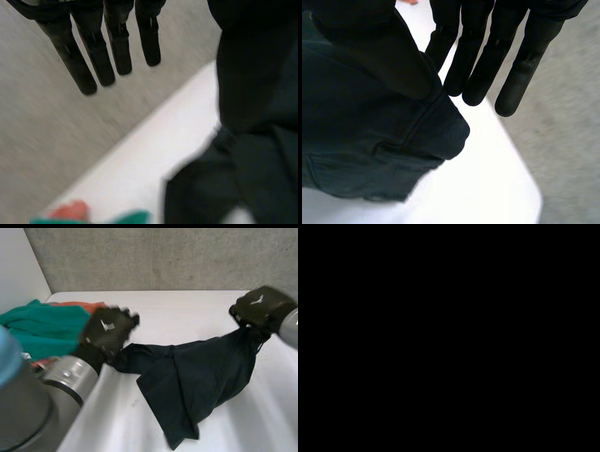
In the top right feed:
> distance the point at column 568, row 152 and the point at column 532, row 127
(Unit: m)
0.140 m
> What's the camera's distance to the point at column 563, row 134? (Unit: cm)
Somewhere near 62.8 cm.
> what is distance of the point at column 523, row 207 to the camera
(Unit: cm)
I'd estimate 56.3 cm.
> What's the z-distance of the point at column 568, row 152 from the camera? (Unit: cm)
It's about 63.0 cm away.
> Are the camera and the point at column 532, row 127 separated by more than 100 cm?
No.
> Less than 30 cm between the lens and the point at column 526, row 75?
Yes.
